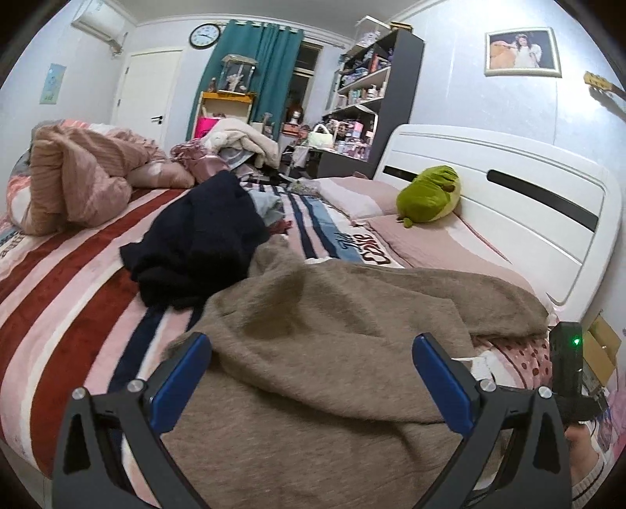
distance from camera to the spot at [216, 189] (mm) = 376
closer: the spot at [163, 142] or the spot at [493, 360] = spot at [493, 360]
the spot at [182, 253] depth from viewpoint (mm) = 299
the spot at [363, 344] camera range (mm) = 290
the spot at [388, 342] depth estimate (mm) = 305
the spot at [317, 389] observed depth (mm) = 202
